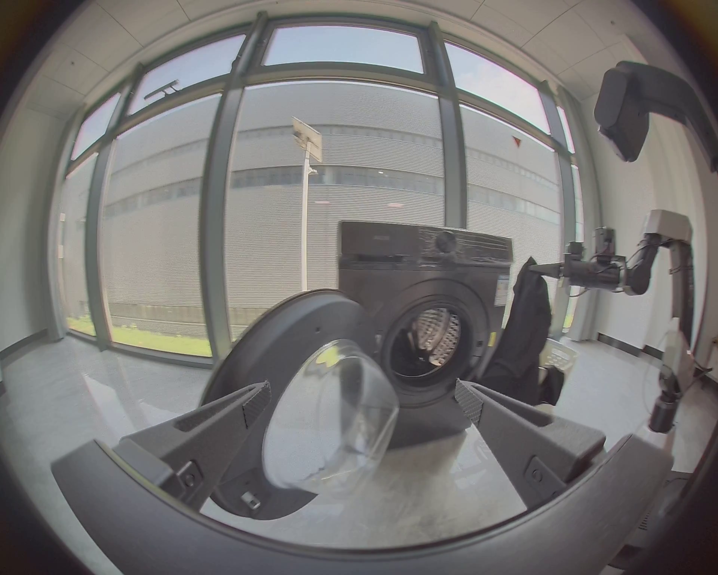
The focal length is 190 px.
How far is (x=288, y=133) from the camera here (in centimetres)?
98.0

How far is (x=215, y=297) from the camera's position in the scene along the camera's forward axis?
3.202 feet

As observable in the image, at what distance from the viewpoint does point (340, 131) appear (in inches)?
39.60

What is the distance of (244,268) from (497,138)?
2085mm

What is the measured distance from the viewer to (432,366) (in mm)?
701

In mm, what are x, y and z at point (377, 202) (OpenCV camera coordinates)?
(114, -502, 1101)

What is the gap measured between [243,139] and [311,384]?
1.451m

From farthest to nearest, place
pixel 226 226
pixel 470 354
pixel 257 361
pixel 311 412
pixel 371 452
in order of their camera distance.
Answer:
1. pixel 226 226
2. pixel 470 354
3. pixel 371 452
4. pixel 311 412
5. pixel 257 361

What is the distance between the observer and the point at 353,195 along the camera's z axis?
3.541 feet

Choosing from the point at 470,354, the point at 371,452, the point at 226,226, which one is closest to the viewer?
the point at 371,452

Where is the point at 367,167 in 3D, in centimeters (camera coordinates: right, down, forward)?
(5.2, -71.9, 106.3)

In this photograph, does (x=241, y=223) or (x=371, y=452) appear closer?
(x=371, y=452)

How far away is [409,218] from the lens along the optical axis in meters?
1.137

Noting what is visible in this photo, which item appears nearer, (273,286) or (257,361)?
(257,361)

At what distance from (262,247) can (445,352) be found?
3.561 feet

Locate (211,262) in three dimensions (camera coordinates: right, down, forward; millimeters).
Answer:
(-834, -139, 941)

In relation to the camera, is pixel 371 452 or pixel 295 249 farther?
pixel 295 249

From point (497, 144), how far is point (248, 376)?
6.359ft

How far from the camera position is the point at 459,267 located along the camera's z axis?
0.526 m

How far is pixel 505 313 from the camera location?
59.0cm

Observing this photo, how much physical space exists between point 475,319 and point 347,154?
111.1 centimetres

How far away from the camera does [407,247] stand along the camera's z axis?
49.4 cm

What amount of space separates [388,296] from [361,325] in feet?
0.502
